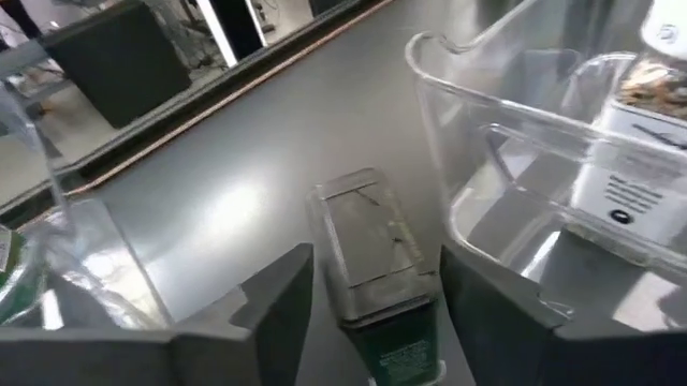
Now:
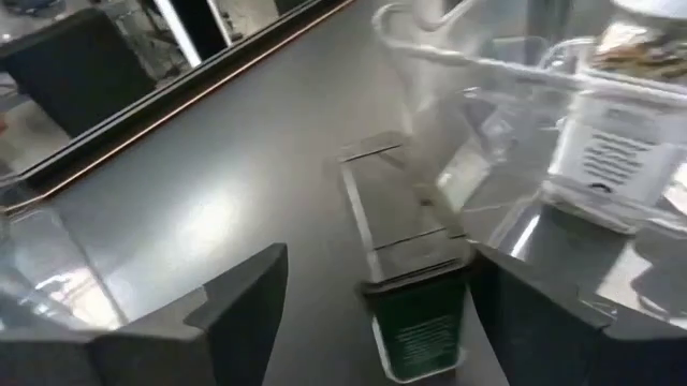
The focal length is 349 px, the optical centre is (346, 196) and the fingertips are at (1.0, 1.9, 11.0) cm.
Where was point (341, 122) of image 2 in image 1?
[368, 130]
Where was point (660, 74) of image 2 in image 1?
[685, 113]
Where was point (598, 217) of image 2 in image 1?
[613, 248]
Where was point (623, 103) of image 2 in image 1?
[638, 154]
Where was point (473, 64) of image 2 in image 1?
[496, 104]
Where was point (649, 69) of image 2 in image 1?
[675, 107]
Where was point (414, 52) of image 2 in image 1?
[441, 85]
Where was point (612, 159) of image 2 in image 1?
[628, 199]
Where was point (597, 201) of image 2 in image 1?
[611, 236]
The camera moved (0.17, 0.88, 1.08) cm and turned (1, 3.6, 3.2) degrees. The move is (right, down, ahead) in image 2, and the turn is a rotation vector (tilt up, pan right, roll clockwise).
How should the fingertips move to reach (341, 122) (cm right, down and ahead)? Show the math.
Match in image 1: (368, 130)
Lens distortion: small
With the camera's turn undone = (368, 130) rotated by (-1, -3.6, -3.2) degrees = (342, 136)
Parallax in y = 136 - 122 = 14 px
Pixels from centre = 136 - 196 = -60 px
Depth = (focal length * move down - pixels from centre * move ahead) / parallax = (349 * 0.88 - (-60) * 1.08) / 14 = (307.12 - (-64.8)) / 14 = 371.92 / 14 = 26.6 cm
Right of the camera = (x - centre x) * depth / focal length = (341 - 346) * 26.6 / 349 = -0.4 cm
Down from the camera = (y - centre y) * depth / focal length = (122 - 196) * 26.6 / 349 = -5.6 cm
Offset = (right, down, depth) - fingertips = (-0.4, -5.6, 26.6) - (1.0, 1.9, 11.0) = (-1.4, -7.5, 15.6) cm
Between the fingers? no
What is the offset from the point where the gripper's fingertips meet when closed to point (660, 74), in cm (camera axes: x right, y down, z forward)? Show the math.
Match in image 1: (685, 113)
Lens distortion: small
With the camera's turn undone = (685, 113) rotated by (-1, -3.6, -3.2) degrees = (639, 107)
Parallax in y = 107 - 74 = 33 px
Pixels from centre = 107 - 196 = -89 px
Depth = (focal length * move down - pixels from centre * move ahead) / parallax = (349 * 0.88 - (-89) * 1.08) / 33 = (307.12 - (-96.12)) / 33 = 403.24 / 33 = 12.2 cm
Right of the camera = (x - centre x) * depth / focal length = (660 - 346) * 12.2 / 349 = 11.0 cm
Down from the camera = (y - centre y) * depth / focal length = (74 - 196) * 12.2 / 349 = -4.3 cm
Offset = (right, down, depth) - fingertips = (11.0, -4.3, 12.2) - (1.0, 1.9, 11.0) = (10.0, -6.2, 1.2) cm
Between the fingers? no
